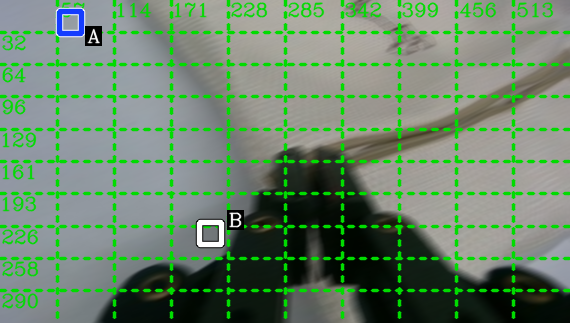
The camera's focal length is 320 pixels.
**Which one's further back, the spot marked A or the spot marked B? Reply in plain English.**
The spot marked A is further away.

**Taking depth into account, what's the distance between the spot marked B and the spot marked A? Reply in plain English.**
Approximately 7.9 in.

